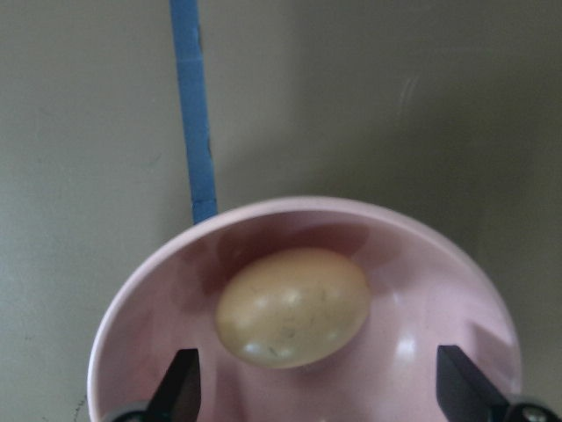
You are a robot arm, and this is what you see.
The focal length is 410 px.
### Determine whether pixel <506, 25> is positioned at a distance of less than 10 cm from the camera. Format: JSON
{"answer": false}

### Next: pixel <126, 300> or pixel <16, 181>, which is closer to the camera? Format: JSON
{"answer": "pixel <126, 300>"}

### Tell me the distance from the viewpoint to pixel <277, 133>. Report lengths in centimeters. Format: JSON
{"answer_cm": 15.9}

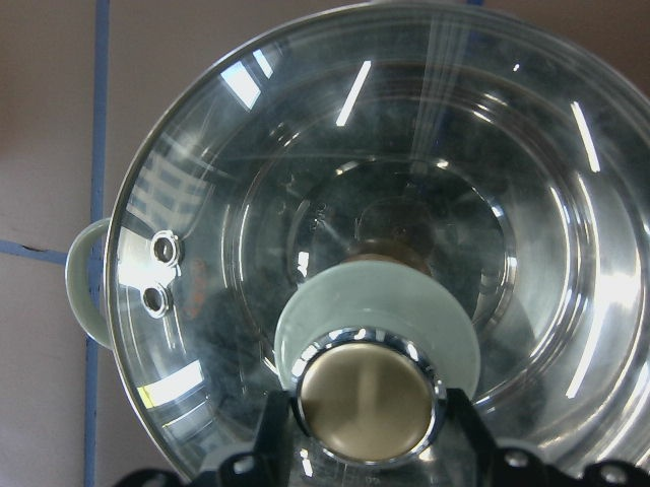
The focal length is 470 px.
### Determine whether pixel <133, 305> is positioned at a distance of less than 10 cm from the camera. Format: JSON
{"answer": false}

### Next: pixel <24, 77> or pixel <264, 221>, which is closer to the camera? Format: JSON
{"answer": "pixel <264, 221>"}

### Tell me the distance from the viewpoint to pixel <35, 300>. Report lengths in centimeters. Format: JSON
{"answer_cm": 37.9}

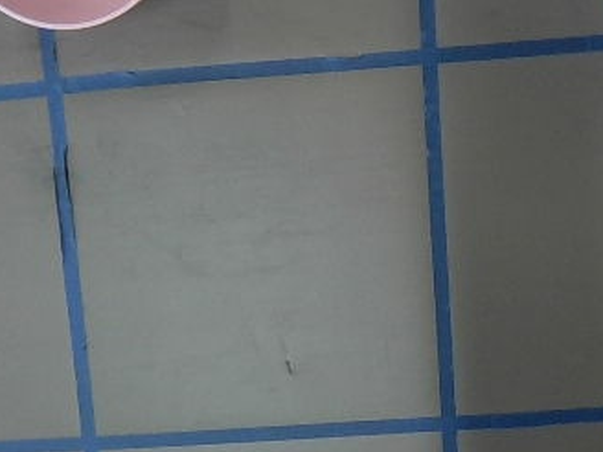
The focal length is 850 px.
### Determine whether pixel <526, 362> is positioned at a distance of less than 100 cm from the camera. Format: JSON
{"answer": true}

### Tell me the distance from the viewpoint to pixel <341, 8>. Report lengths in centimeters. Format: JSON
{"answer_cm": 52.7}

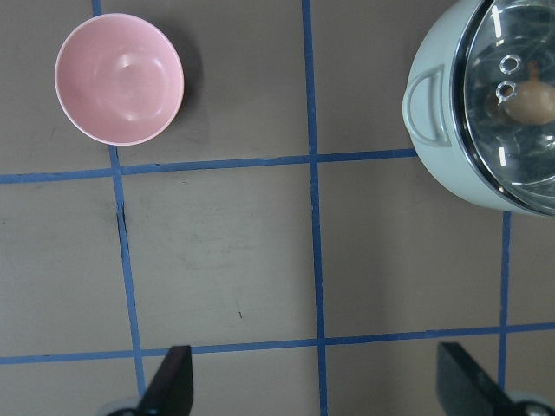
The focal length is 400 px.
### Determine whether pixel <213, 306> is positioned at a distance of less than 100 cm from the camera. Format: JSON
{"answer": true}

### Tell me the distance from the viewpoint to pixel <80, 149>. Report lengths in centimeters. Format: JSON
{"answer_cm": 48.4}

